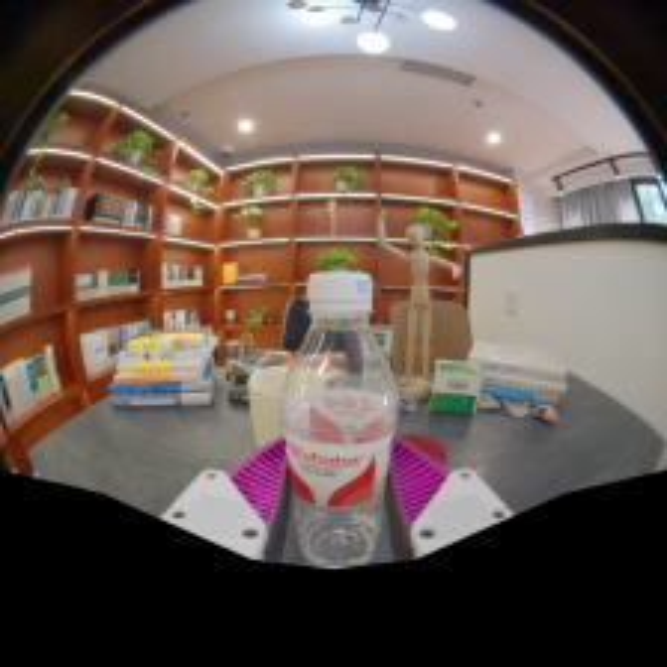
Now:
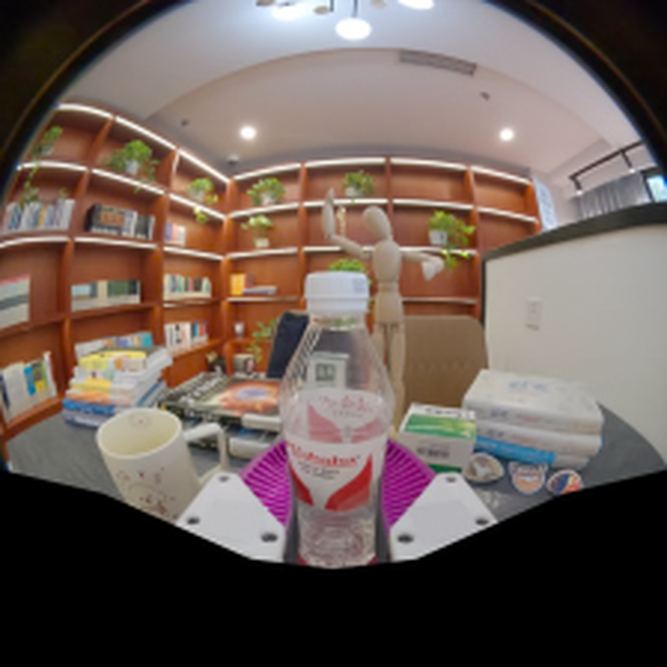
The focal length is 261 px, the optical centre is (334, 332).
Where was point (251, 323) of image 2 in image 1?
[243, 310]
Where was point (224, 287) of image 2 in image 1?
[216, 275]
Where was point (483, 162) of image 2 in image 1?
[469, 162]
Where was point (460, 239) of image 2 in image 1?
[443, 233]
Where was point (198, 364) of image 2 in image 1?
hidden
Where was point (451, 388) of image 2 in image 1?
hidden
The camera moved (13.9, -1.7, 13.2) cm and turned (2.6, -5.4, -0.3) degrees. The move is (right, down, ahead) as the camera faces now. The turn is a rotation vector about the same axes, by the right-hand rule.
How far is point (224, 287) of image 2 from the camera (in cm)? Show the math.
Same point in image 1: (216, 275)
Lens distortion: too large to triangulate
Estimated depth ≈ 238.6 cm
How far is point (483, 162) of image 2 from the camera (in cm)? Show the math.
Same point in image 1: (469, 162)
Lens distortion: too large to triangulate
Estimated depth ≈ 181.9 cm
